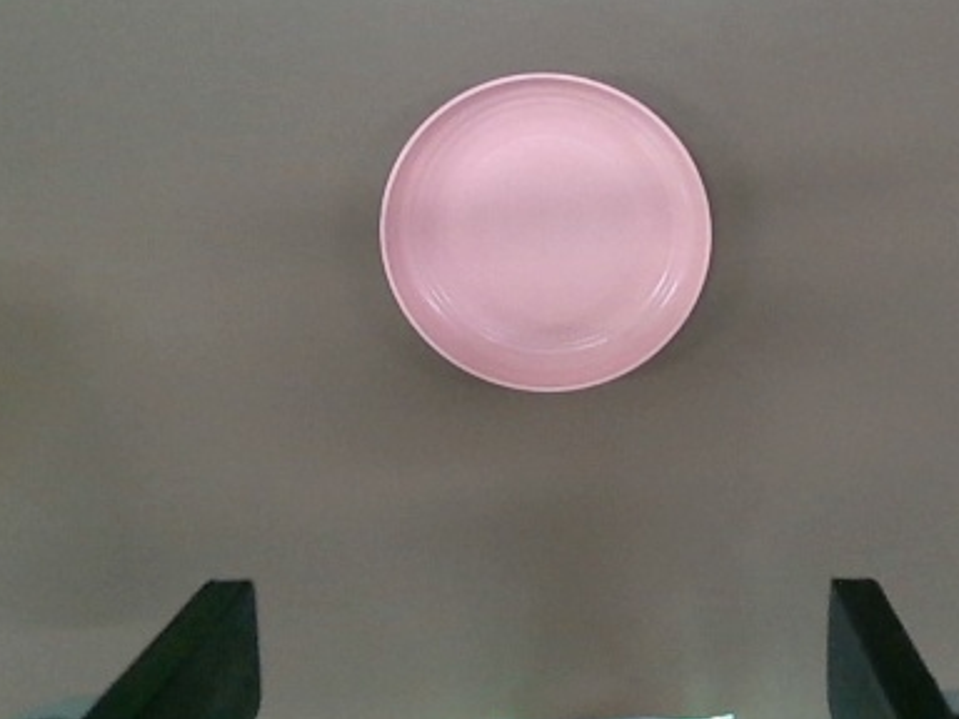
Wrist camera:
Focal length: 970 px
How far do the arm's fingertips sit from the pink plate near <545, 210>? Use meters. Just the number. 0.444
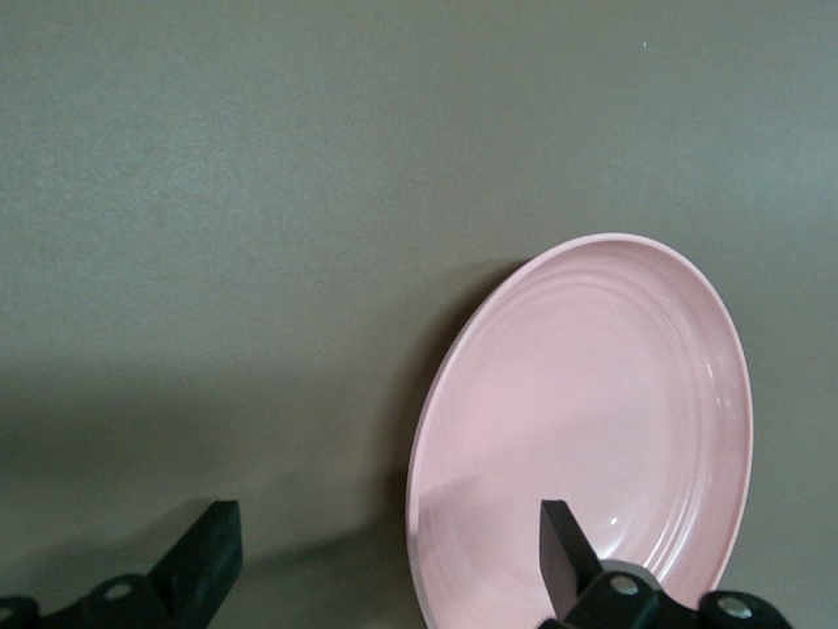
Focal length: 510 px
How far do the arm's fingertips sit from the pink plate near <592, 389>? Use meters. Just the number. 0.116
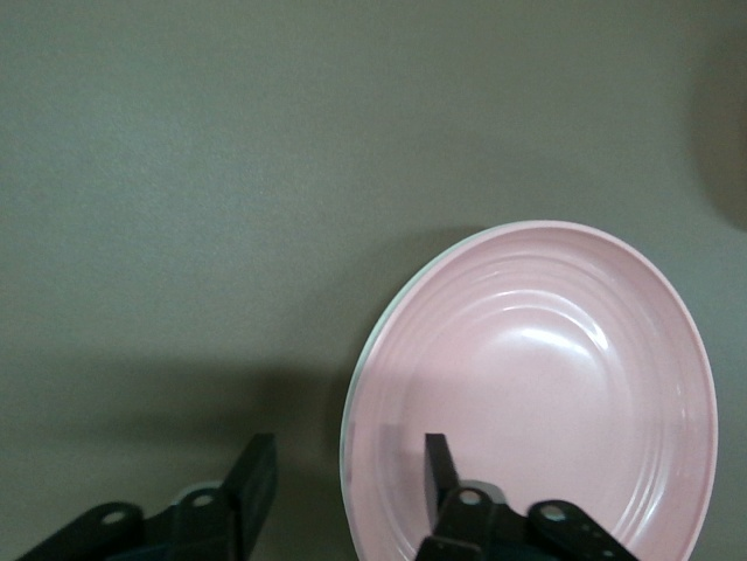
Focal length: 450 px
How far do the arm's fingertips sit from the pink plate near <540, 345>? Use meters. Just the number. 0.117
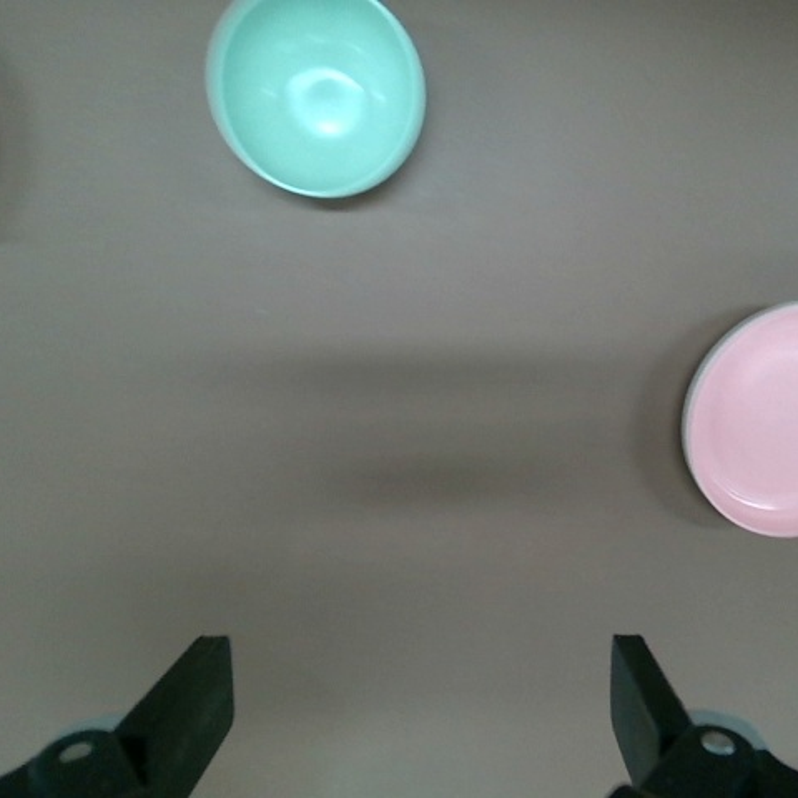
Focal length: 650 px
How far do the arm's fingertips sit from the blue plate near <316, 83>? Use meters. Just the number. 0.425
